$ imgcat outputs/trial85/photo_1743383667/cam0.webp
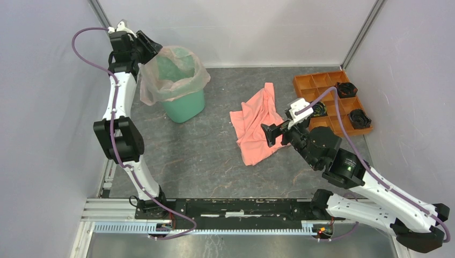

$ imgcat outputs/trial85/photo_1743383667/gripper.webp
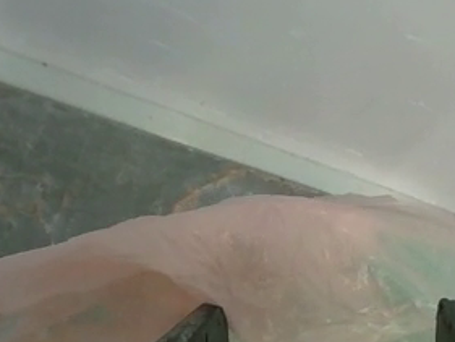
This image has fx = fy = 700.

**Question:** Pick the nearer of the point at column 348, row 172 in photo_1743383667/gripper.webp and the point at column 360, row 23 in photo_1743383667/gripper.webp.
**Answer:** The point at column 360, row 23 in photo_1743383667/gripper.webp

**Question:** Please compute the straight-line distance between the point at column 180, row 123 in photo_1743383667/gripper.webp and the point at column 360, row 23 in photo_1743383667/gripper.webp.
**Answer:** 5.9 in

